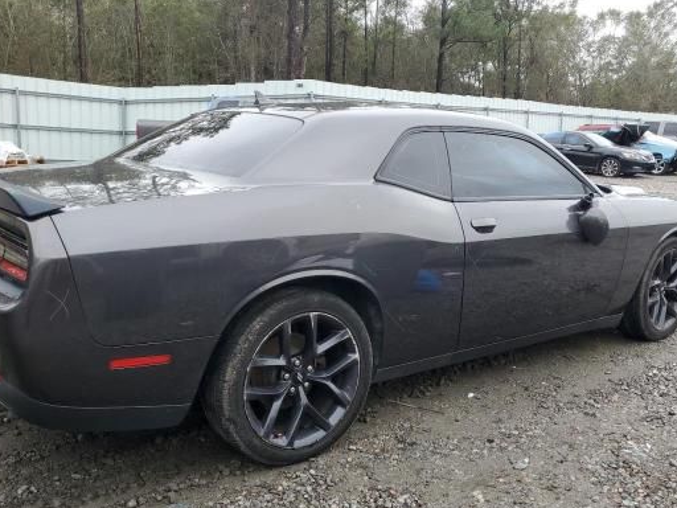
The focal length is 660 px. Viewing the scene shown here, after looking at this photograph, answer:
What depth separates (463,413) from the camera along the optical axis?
11.1 ft

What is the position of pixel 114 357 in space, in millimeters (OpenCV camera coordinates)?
(-771, 357, 2254)

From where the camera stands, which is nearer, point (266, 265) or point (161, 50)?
point (266, 265)

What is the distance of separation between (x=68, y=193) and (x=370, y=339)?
1411 mm

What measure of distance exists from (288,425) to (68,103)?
60.3 feet

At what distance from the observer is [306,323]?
2.73 m

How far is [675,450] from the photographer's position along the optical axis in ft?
10.2

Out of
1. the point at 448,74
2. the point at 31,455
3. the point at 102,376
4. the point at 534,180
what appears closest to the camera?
the point at 102,376

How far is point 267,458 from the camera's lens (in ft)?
8.85

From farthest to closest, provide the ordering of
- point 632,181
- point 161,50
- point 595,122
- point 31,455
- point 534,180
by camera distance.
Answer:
point 161,50 > point 595,122 > point 632,181 > point 534,180 > point 31,455

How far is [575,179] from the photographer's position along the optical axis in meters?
4.00

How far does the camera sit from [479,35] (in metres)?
41.7

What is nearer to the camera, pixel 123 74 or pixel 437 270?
pixel 437 270

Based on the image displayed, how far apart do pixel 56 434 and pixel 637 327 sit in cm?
366

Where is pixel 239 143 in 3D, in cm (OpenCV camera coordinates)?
(-46, -51, 309)

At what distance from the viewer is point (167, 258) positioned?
2288 millimetres

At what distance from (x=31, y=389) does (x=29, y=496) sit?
21.5 inches

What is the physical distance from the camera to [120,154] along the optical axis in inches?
141

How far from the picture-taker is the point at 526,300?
3.54 m

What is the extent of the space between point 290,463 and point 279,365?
44 centimetres

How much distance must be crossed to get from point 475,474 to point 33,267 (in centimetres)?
193

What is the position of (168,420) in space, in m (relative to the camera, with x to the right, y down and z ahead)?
(-0.64, 0.63, 2.47)

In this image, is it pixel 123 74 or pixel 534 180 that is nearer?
pixel 534 180
